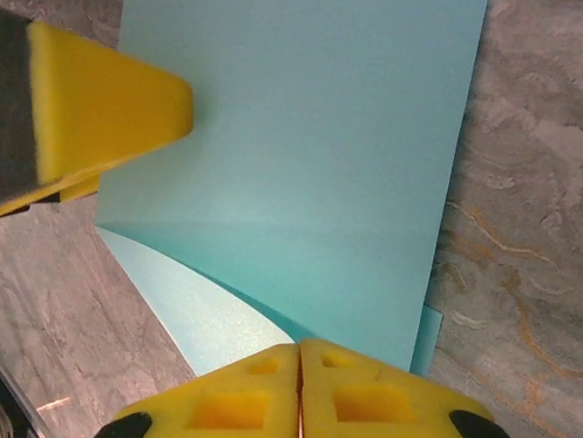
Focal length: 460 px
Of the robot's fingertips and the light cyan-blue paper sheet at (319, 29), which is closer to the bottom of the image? The robot's fingertips.
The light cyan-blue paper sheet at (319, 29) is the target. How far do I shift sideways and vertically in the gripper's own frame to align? Right: 0.6 cm / up: 5.7 cm.
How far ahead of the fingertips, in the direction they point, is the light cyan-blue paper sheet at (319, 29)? 7.6 cm.
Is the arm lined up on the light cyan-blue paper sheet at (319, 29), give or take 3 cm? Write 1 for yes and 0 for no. 0
